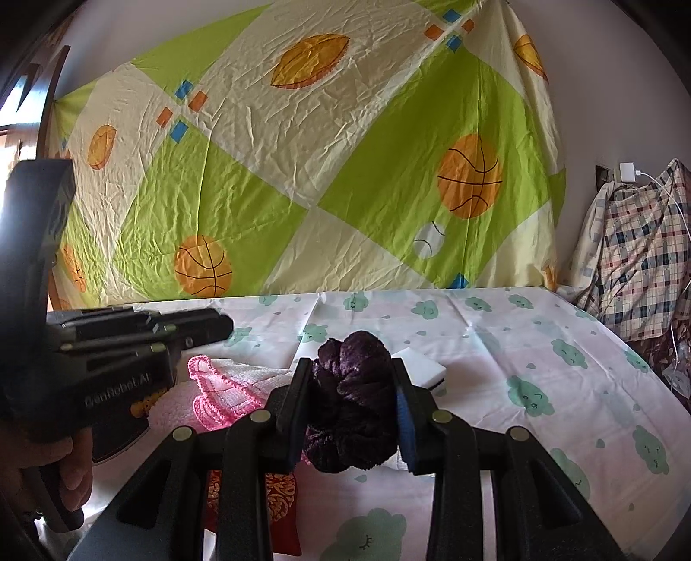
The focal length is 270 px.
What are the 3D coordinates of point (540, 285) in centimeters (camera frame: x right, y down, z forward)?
(40.4, -2.6, 45.2)

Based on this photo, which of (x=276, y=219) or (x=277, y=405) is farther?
(x=276, y=219)

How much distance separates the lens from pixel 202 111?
0.359 meters

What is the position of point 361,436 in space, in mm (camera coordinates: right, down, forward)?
(5, 51, 88)

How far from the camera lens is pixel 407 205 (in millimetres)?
450

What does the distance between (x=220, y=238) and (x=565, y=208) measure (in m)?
0.715

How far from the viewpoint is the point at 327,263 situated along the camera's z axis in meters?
0.504

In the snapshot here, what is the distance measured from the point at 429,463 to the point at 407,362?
0.193m

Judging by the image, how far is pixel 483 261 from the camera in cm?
47.1

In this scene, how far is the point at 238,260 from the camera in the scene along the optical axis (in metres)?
0.488

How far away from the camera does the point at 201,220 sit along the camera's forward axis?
0.445 metres

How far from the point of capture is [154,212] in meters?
0.434

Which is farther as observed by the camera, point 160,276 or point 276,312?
point 160,276

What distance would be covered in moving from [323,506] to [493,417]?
0.160 metres

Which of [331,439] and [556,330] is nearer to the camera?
[331,439]

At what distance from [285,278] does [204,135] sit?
33.6cm

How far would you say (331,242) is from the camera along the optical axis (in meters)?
0.484
